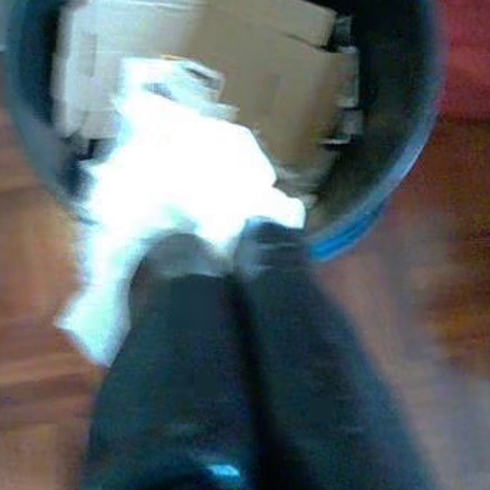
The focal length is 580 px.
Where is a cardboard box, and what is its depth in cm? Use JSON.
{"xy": [134, 6], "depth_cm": 45.6}
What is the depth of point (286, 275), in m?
0.074
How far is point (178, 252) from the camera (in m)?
0.081
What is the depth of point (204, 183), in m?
0.101
